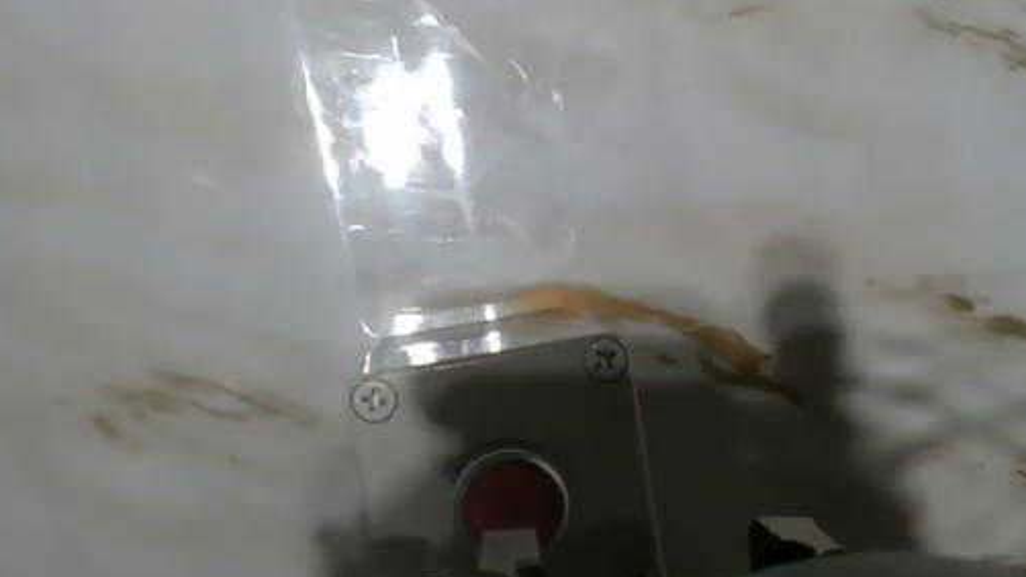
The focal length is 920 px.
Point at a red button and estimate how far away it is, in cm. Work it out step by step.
Position in the image: (514, 496)
Endpoints: (463, 494), (564, 507)
Size in the image = sqrt((564 - 463)^2 + (507 - 494)^2) = 102 px
Physical size ≈ 2.6 cm
Depth = focal length * physical size / size in the image = 920 * 2.6 / 102 = 23.5 cm
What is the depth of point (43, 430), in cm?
31.2
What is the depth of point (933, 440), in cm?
32.9
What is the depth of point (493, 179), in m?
0.311
